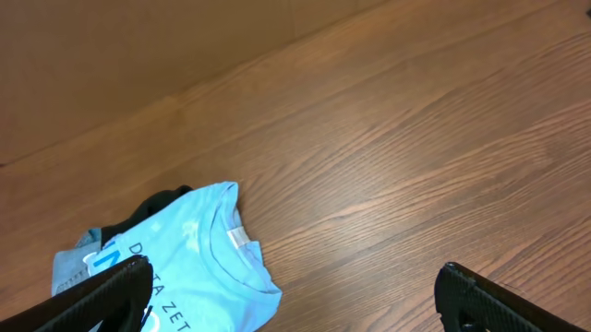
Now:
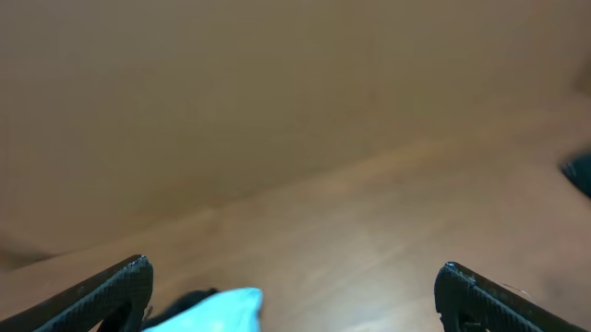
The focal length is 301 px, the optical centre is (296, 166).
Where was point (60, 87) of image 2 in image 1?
out of view
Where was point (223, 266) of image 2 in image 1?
[194, 160]
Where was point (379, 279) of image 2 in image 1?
[369, 160]
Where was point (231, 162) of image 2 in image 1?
[179, 32]
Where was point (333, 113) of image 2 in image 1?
out of view
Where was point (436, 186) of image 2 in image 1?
[437, 47]
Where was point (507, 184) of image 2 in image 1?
[523, 39]
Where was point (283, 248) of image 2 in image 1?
[259, 134]
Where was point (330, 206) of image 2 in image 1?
[311, 80]
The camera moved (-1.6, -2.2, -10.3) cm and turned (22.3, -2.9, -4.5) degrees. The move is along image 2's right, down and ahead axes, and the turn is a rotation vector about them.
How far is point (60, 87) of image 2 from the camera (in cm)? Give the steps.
Same point in image 1: out of view, so can't triangulate
Depth by eye: about 44.0 cm
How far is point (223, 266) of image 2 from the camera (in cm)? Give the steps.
Same point in image 1: (194, 160)
Lens distortion: small
Corrected for the turn = (194, 160) rotated by (-22.3, 2.9, 4.5) degrees = (201, 273)
Shift in x = 201 - 223 = -22 px
Pixels from centre = 201 - 296 = -95 px
Depth = (focal length * move right - pixels from centre * move ahead) / shift = (301 * (-1.6) - (-95) * (-10.3)) / (-22) = (-481.6 - 978.5) / (-22) = -1460.1 / (-22) = 66.4 cm
